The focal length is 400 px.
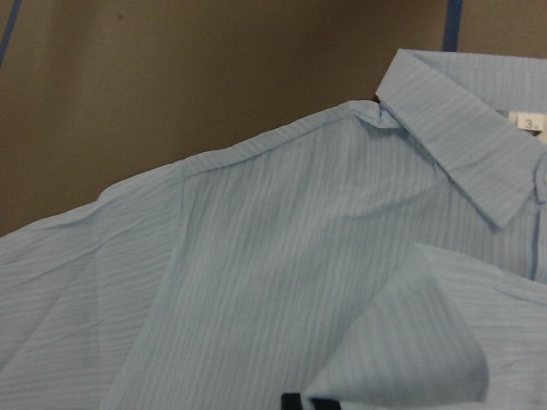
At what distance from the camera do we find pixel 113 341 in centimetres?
29.1

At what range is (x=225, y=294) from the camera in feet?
0.92

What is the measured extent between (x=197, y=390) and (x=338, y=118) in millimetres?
214

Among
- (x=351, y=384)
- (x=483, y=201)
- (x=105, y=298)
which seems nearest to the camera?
(x=351, y=384)

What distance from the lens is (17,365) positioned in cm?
30.4

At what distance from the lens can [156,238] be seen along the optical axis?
0.30m

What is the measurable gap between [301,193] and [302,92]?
0.08 m

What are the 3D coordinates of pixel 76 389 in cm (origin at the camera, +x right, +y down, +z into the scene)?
(-14.5, 13.7, 28.9)

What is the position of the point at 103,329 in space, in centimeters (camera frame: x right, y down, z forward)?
(-12.7, 9.4, 29.4)

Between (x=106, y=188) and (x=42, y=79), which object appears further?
(x=42, y=79)

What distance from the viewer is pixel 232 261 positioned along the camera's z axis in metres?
0.28

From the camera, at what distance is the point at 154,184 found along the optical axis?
0.31 meters

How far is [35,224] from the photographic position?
327 millimetres

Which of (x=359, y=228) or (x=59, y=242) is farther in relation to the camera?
(x=59, y=242)

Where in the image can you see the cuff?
(402, 342)

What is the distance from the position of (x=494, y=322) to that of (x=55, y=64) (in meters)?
0.40

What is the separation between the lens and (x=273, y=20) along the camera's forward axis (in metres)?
0.32

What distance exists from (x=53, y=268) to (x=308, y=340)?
8.27 inches
